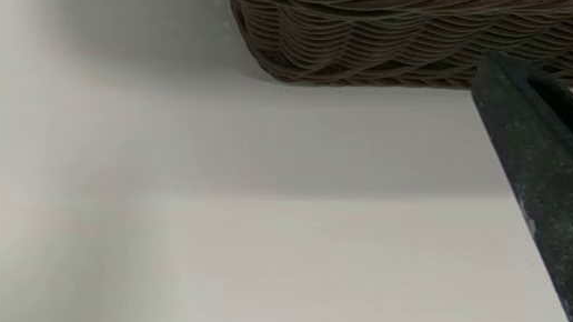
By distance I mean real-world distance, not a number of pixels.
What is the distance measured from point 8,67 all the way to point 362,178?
5.70 inches

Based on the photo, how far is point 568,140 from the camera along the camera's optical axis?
105 millimetres

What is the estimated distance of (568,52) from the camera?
27.6cm

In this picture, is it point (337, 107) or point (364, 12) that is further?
point (337, 107)

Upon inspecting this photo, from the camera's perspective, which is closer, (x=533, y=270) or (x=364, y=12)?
(x=364, y=12)

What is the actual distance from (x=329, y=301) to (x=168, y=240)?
0.06 m

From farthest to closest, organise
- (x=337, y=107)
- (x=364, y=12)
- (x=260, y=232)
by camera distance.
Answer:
1. (x=337, y=107)
2. (x=260, y=232)
3. (x=364, y=12)

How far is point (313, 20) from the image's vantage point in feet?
0.73

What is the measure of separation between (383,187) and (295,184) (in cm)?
3.2

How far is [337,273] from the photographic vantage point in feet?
0.84

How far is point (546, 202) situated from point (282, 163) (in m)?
0.17

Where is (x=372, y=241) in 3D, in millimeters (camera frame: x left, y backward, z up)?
(-28, -265, -28)

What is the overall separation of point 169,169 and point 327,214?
0.193ft

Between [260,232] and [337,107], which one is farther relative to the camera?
[337,107]

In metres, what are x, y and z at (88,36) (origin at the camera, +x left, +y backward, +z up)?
(0.082, -0.287, 0.052)

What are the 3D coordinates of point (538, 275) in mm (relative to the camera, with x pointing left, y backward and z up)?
(-84, -270, -38)

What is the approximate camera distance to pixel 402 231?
26.9 cm

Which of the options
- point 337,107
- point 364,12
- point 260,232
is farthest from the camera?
point 337,107

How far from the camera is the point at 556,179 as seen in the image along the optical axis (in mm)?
107

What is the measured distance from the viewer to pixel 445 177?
284 millimetres

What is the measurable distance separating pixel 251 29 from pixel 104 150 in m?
0.07

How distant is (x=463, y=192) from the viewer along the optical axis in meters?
0.28

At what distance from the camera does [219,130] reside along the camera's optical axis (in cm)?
27.6
